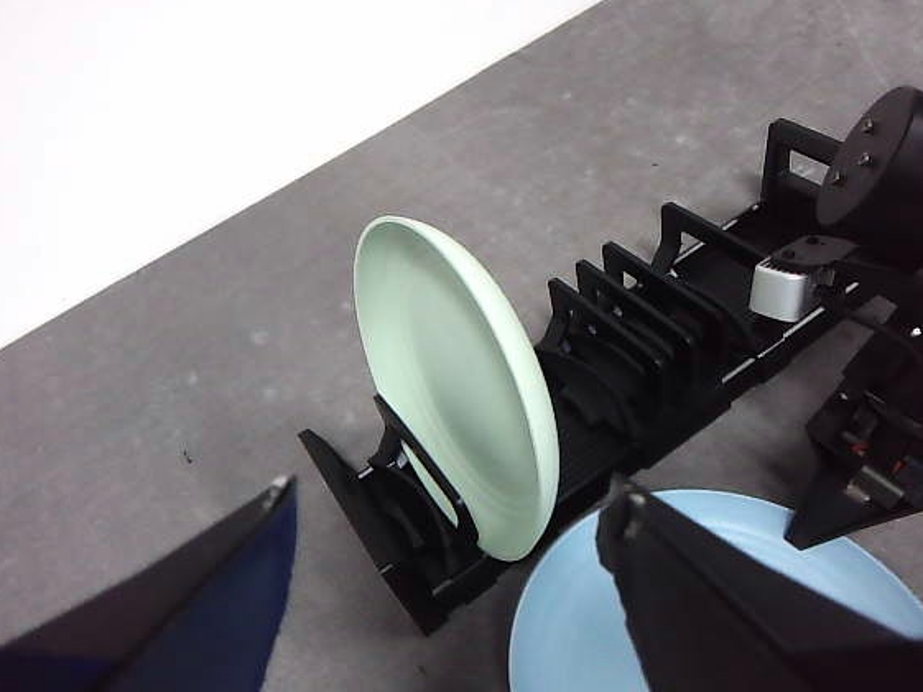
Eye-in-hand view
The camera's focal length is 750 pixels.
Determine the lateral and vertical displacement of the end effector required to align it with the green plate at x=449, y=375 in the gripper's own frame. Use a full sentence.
The alignment correction needed for the green plate at x=449, y=375 in the end effector's frame is 0.1 centimetres left and 10.0 centimetres down.

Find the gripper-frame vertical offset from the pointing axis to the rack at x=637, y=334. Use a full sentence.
The up/down move of the end effector in its own frame that lines it up with the rack at x=637, y=334 is 7.6 centimetres down.

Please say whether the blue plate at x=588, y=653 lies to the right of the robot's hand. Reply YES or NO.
YES.

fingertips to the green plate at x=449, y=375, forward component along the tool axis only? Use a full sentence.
The remaining forward travel before the fingers are even with the green plate at x=449, y=375 is 30.3 centimetres.

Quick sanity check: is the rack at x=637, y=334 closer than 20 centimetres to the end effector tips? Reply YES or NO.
NO.

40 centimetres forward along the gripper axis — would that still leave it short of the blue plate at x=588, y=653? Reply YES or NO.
NO.

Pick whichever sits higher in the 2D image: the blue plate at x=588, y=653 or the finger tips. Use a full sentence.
In the 2D image, the finger tips appear higher than the blue plate at x=588, y=653.

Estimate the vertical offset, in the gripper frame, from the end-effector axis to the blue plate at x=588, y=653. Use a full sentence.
The end-effector-frame vertical offset from the gripper line to the blue plate at x=588, y=653 comes out to 22.6 centimetres down.

